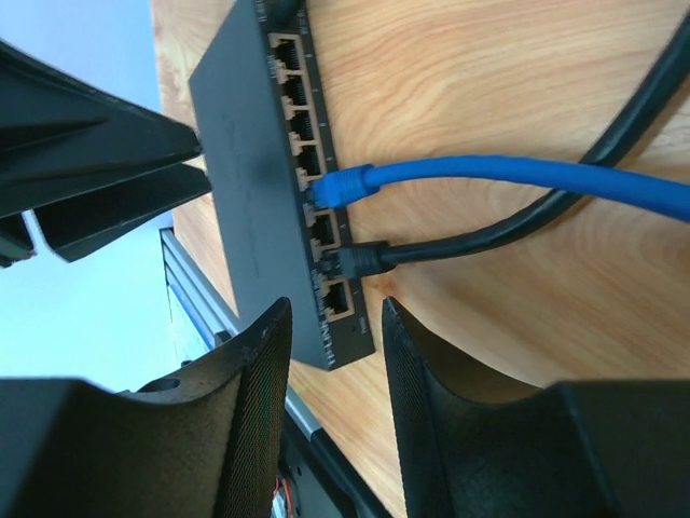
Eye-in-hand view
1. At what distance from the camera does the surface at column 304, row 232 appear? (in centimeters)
16.8 cm
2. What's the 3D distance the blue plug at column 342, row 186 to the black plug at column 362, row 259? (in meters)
0.027 m
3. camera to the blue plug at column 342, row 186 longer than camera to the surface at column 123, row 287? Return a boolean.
false
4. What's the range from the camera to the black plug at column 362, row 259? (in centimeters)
15.2 cm
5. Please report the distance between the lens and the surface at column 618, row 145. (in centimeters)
8.4 cm
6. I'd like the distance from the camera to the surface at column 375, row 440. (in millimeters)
199 mm
